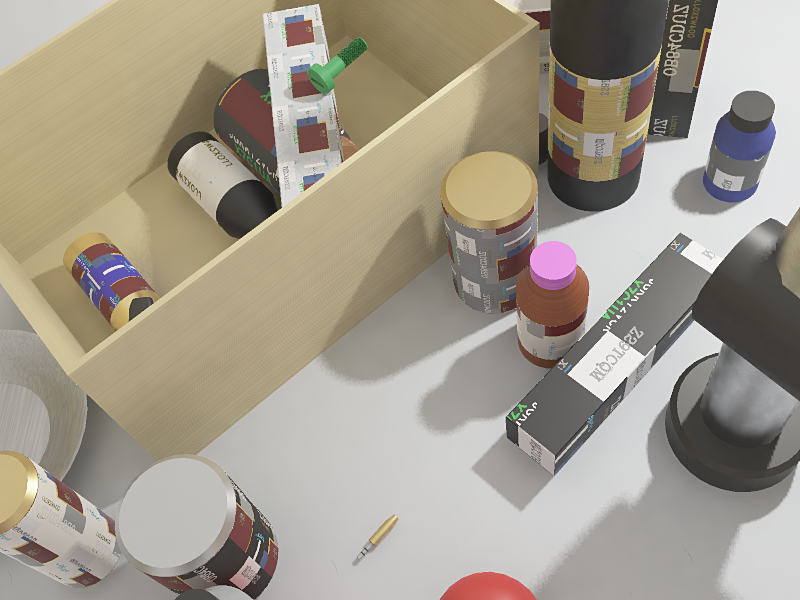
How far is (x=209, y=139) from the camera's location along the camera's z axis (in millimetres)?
756

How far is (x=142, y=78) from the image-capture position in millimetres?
733

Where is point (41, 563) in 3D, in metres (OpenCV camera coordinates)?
(-0.227, 0.167, 0.560)

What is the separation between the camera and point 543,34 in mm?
766

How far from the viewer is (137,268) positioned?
2.465 ft

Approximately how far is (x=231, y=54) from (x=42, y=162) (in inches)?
7.34

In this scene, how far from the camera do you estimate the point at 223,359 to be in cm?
60.5

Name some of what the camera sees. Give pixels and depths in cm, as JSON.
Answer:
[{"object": "bottle", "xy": [551, 304], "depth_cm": 58.7}]

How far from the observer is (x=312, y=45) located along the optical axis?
0.69 metres

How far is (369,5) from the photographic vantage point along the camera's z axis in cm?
78.0

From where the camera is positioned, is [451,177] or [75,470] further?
[75,470]

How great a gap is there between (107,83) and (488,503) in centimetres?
44.4

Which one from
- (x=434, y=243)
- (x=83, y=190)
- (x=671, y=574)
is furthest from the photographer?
(x=83, y=190)

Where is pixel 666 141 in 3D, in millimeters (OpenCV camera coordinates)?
(226, -134, 750)

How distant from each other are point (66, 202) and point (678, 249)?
1.659 ft

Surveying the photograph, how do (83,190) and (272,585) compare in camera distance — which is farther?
(83,190)

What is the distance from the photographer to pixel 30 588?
0.62m

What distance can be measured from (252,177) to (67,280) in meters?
0.18
